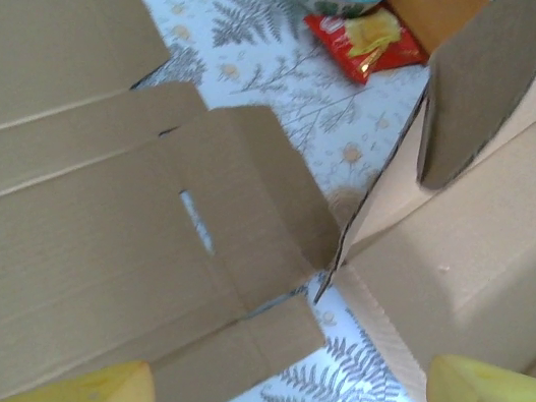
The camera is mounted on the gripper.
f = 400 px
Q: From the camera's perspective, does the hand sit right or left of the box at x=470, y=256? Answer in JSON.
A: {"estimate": "left"}
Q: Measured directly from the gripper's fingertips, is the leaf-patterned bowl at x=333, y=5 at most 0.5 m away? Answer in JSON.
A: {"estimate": true}
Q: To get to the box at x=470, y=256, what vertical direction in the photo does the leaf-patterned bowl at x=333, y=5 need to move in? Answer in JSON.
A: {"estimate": "down"}
